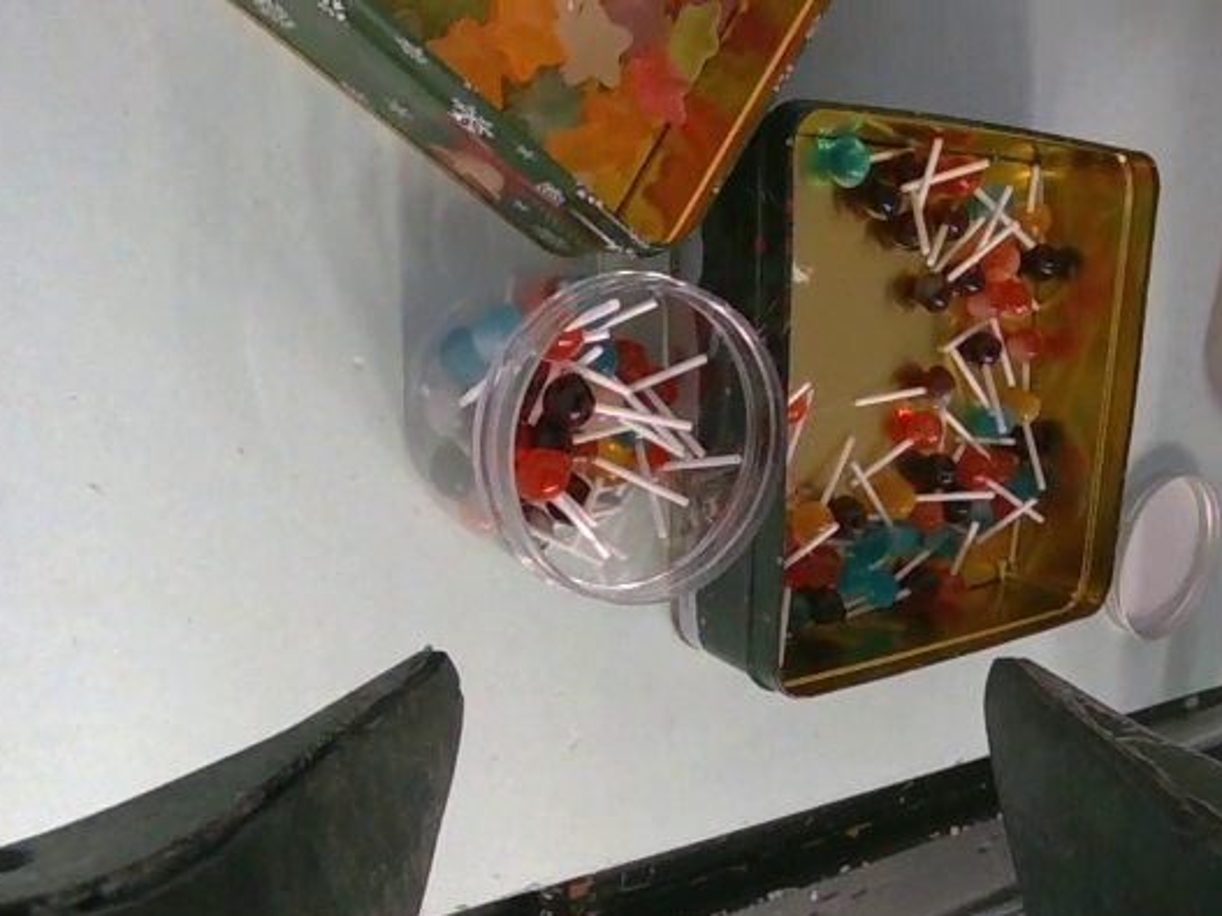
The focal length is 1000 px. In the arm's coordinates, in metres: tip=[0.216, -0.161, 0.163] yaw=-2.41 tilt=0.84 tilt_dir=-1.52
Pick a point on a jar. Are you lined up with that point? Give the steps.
Jar: pixel (613, 476)
Where the gripper would land if lowered straight down: (391, 502)
Gap right in the picture ≈ 0.061 m
Gap up in the picture ≈ 0.003 m
Picture right, in the arm's axes = (cos(yaw), sin(yaw)) = (cos(-2.41), sin(-2.41)) = (-0.744, -0.668)
Picture up, in the arm's axes = (-sin(yaw), cos(yaw)) = (0.668, -0.744)
Move = gap right × picture right + gap up × picture up = 0.061 × (-0.744, -0.668) + 0.003 × (0.668, -0.744) = (-0.043, -0.043) m
Goal = tip + move = (0.216, -0.161) + (-0.043, -0.043) = (0.173, -0.204) m
Length of the move = √((-0.043)² + (-0.043)²) = 0.061 m
Lined up (within 0.02 m)? 0.061 ≥ 0.02, so no
